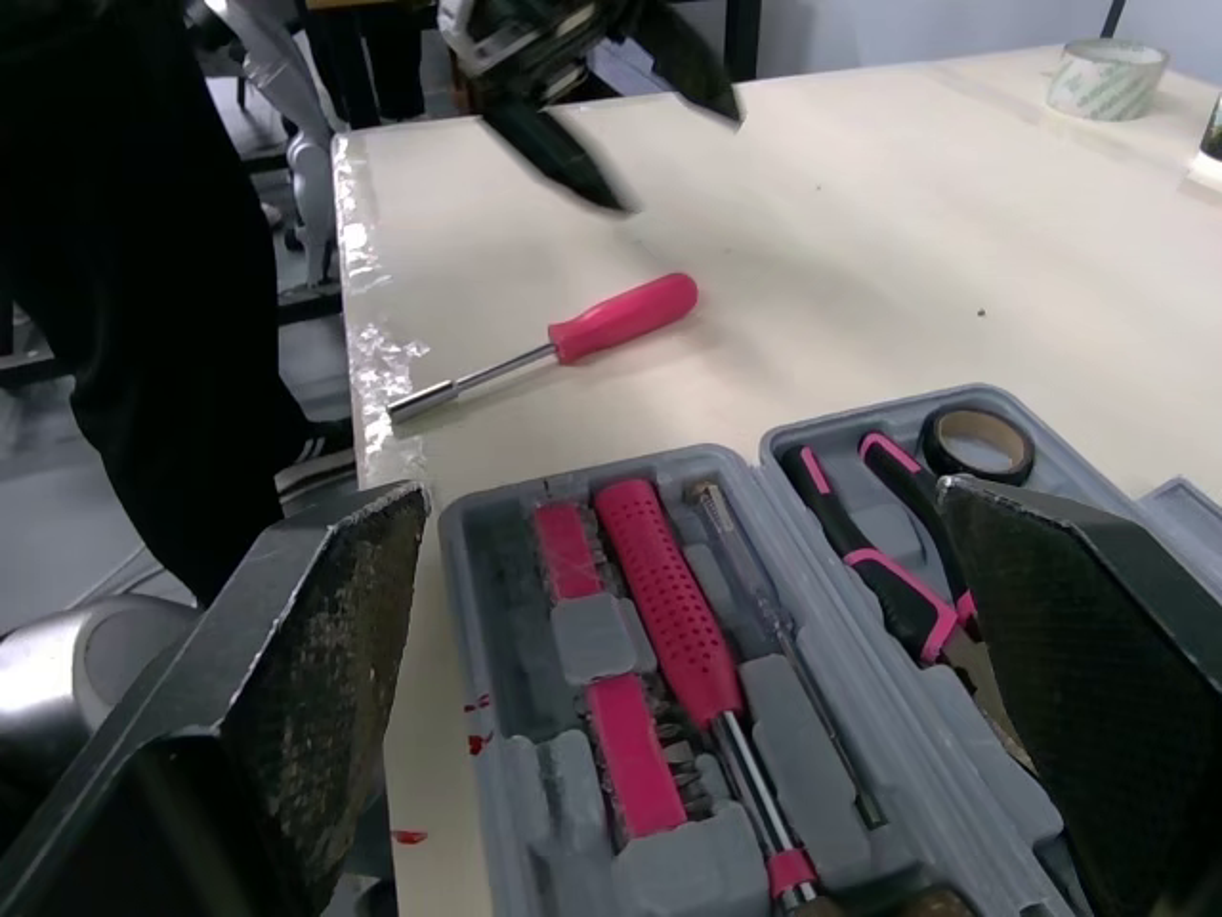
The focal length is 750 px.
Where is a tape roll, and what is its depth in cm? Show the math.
Position in the image: (1104, 81)
Edge pixels: (1058, 67), (1154, 92)
Size in the image = sqrt((1154 - 1058)**2 + (92 - 67)**2) = 99 px
Physical size ~ 7.4 cm
Distance = focal length * physical size / size in the image = 750 * 7.4 / 99 = 56.1 cm
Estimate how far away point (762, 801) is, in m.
0.20
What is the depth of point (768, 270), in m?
0.43
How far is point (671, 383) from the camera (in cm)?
35.4
